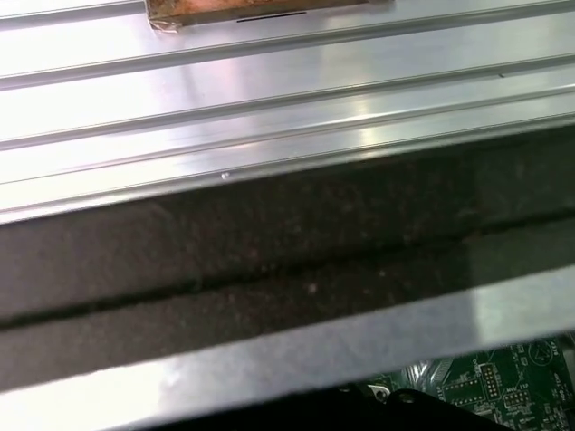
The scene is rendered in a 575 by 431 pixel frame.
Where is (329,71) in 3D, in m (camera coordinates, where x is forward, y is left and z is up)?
(0.221, -0.026, 0.088)

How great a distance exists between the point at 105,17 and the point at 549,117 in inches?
11.18

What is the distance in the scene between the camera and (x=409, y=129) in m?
0.220

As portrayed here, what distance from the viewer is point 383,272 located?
1.22 inches

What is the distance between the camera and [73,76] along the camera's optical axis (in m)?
0.212

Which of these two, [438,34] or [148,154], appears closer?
[148,154]

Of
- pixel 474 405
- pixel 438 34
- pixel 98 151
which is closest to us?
pixel 474 405

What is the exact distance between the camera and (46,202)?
202 millimetres

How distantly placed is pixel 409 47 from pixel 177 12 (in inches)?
5.67

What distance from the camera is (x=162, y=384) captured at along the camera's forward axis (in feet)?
0.096

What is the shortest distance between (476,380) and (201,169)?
182 mm

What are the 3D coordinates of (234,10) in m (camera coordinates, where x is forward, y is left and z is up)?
(0.217, 0.032, 0.124)

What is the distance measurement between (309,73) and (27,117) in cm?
16.8

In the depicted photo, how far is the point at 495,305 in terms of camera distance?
3.1cm

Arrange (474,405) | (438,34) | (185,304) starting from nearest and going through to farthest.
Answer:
1. (185,304)
2. (474,405)
3. (438,34)

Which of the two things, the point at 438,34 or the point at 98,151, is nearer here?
the point at 98,151

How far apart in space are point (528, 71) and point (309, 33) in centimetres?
14.2

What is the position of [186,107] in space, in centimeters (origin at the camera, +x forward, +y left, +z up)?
(21.3, 5.9, 6.4)

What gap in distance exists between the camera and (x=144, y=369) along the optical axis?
29 mm

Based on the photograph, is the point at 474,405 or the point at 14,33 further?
the point at 14,33

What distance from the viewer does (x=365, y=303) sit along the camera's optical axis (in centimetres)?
3.1

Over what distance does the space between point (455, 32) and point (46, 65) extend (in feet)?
0.830

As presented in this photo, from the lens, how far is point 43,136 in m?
0.205
